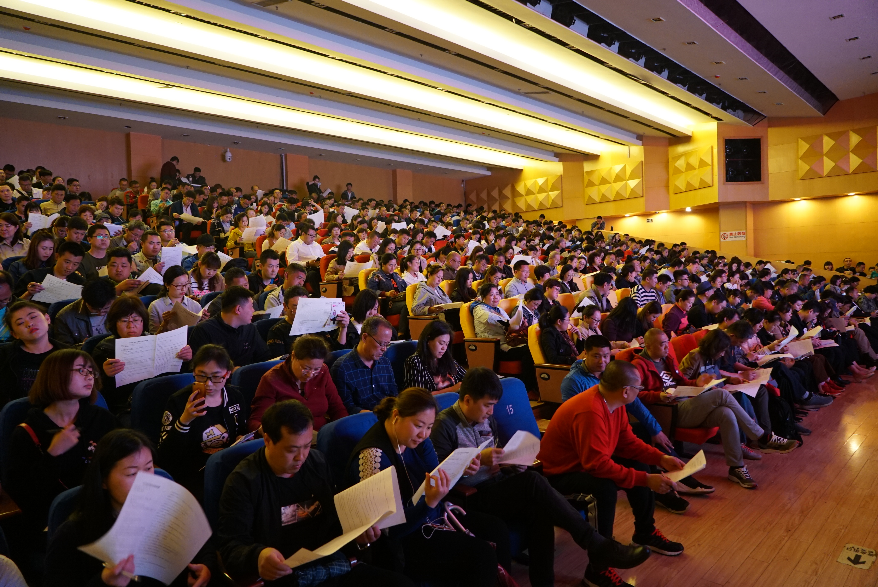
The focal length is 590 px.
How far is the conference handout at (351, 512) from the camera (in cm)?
195.0
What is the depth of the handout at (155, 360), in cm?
299.0
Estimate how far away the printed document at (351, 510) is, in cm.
195.0
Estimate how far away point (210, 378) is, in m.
2.599
